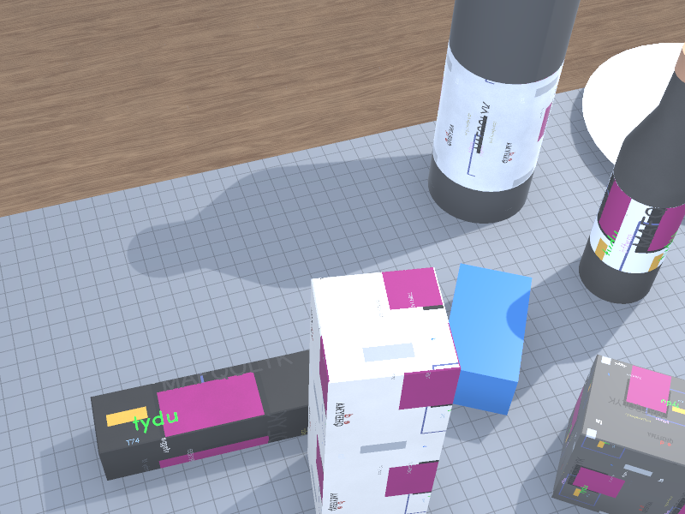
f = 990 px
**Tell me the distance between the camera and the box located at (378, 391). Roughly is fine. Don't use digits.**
Five hundred fourteen millimetres

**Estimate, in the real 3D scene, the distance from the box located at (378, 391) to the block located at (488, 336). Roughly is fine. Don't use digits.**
Two hundred sixteen millimetres

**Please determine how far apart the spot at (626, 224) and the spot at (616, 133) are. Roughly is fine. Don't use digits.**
Two hundred three millimetres

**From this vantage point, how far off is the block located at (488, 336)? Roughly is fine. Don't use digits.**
Seven hundred twelve millimetres

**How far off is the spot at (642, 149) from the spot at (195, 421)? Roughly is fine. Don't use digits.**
Three hundred fifty-nine millimetres

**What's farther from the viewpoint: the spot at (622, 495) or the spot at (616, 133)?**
The spot at (616, 133)

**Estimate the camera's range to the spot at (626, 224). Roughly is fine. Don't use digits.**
Seven hundred twenty-six millimetres

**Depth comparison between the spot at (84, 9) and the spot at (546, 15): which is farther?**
The spot at (84, 9)

